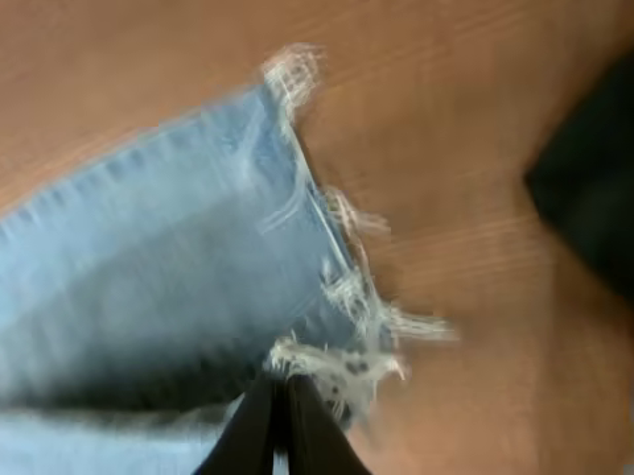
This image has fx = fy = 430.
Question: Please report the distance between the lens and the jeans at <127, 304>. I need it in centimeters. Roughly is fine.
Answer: 22 cm

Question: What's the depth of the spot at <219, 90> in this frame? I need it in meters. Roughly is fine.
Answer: 0.19 m

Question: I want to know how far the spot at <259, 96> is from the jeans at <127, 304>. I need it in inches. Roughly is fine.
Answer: 5 in

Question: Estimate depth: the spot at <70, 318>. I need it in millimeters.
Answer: 233 mm

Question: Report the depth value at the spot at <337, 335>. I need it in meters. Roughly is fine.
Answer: 0.19 m

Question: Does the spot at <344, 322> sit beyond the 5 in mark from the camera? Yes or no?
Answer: yes

